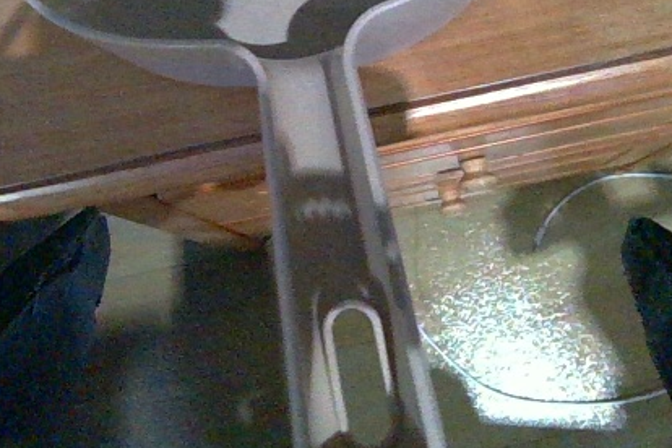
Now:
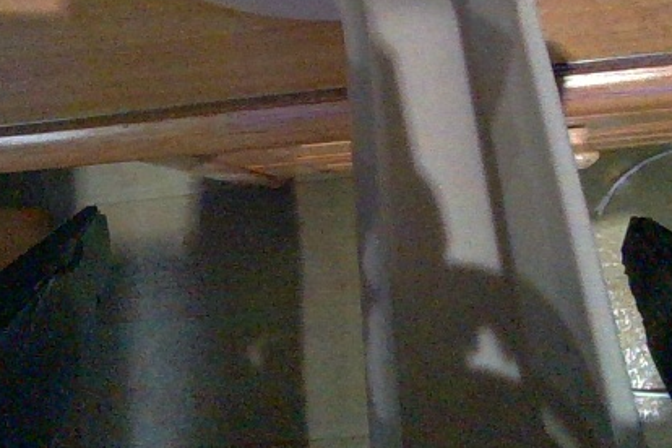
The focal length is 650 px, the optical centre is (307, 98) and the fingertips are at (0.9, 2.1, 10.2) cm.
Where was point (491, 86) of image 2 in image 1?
[342, 117]
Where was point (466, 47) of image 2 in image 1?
[330, 94]
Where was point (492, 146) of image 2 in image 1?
[343, 151]
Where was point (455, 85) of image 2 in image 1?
[323, 116]
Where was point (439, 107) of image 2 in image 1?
[314, 130]
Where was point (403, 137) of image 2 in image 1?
[291, 152]
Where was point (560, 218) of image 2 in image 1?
[369, 188]
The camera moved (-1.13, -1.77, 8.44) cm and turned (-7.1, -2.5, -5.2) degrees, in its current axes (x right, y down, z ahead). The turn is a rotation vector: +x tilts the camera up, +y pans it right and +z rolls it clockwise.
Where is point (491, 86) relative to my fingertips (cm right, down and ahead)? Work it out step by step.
Match in image 1: (342, 117)
Lens distortion: small
Without the rotation = (342, 117) rotated by (7.1, 2.5, 5.2) degrees = (373, 41)
Shift in x = 373 - 491 = -118 px
Pixels from centre = 373 - 307 = 66 px
Depth = (focal length * move right - pixels from centre * move ahead) / shift = (650 * (-1.13) - 66 * 8.44) / (-118) = (-734.5 - 557.04) / (-118) = -1291.54 / (-118) = 10.9 cm
Right of the camera = (x - centre x) * depth / focal length = (491 - 307) * 10.9 / 650 = 3.1 cm
Down from the camera = (y - centre y) * depth / focal length = (86 - 98) * 10.9 / 650 = -0.2 cm
Offset = (right, down, depth) - fingertips = (3.1, -0.2, 10.9) - (0.9, 2.1, 10.2) = (2.2, -2.3, 0.7) cm
Would the fingertips close on that exact spot? no
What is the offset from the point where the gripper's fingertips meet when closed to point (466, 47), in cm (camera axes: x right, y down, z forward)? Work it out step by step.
Match in image 1: (330, 94)
Lens distortion: small
Without the rotation = (330, 94) rotated by (7.1, 2.5, 5.2) degrees = (363, 16)
Shift in x = 363 - 466 = -103 px
Pixels from centre = 363 - 307 = 56 px
Depth = (focal length * move right - pixels from centre * move ahead) / shift = (650 * (-1.13) - 56 * 8.44) / (-103) = (-734.5 - 472.64) / (-103) = -1207.14 / (-103) = 11.7 cm
Right of the camera = (x - centre x) * depth / focal length = (466 - 307) * 11.7 / 650 = 2.9 cm
Down from the camera = (y - centre y) * depth / focal length = (47 - 98) * 11.7 / 650 = -0.9 cm
Offset = (right, down, depth) - fingertips = (2.9, -0.9, 11.7) - (0.9, 2.1, 10.2) = (2.0, -3.0, 1.5) cm
Would the fingertips close on that exact spot? no
